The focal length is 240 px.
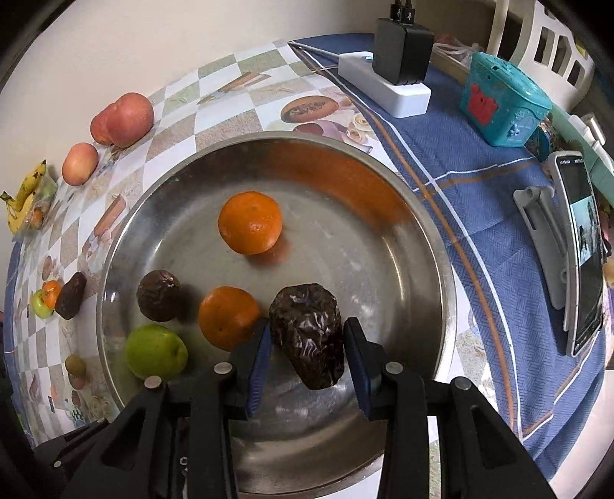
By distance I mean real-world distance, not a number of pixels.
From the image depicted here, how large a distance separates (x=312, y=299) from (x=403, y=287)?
0.176 ft

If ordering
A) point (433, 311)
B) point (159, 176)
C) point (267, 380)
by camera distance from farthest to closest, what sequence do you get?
point (159, 176) → point (267, 380) → point (433, 311)

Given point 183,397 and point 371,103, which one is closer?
point 183,397

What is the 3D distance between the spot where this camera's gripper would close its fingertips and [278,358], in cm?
2.6

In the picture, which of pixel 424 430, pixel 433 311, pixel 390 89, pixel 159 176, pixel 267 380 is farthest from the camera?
pixel 159 176

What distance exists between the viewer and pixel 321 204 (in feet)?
0.50

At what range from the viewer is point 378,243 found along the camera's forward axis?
5.32 inches

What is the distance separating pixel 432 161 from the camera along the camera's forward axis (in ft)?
0.49

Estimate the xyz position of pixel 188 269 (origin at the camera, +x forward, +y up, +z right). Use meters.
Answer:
(0.155, -0.004, -0.084)

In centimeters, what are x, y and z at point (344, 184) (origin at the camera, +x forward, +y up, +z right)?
(14.1, 5.0, 2.4)

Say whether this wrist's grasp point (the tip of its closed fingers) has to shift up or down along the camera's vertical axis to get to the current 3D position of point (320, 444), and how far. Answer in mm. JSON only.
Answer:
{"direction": "down", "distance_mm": 66}

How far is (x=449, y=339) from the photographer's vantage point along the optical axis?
0.09 m

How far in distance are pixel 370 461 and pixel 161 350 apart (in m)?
0.12

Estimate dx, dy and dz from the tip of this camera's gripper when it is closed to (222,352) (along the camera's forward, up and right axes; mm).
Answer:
(6, -20, -54)

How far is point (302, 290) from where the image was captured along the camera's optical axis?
11.1 cm

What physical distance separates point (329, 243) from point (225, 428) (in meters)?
0.12

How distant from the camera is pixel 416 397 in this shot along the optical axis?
0.06 meters

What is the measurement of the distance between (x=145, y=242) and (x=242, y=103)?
16.5 cm

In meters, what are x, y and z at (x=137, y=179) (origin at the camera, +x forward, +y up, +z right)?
(0.189, 0.089, -0.177)

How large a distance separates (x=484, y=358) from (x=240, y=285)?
0.17 meters

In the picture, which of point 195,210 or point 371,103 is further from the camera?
point 371,103

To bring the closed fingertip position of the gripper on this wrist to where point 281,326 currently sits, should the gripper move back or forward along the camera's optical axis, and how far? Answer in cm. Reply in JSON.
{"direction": "back", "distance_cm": 2.6}

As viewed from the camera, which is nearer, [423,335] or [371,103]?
[423,335]

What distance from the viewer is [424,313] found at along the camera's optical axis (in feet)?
0.35

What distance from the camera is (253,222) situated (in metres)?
0.13

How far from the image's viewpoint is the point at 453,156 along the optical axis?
151 mm

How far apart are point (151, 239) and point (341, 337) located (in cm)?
15.6
